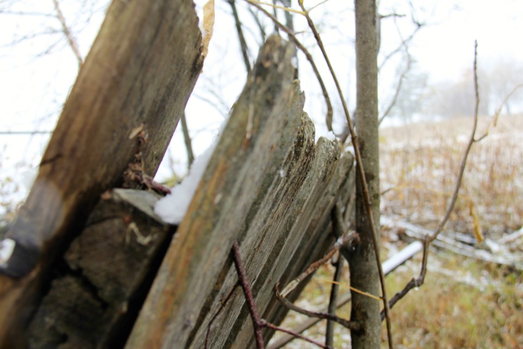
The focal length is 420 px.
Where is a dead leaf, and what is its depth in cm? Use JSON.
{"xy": [476, 224], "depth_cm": 56.8}
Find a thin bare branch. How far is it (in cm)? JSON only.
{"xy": [360, 175], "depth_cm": 46.0}
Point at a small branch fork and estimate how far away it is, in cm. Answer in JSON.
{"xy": [451, 206], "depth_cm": 56.6}
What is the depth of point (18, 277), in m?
0.239
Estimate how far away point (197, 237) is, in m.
0.241
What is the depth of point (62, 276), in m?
0.245
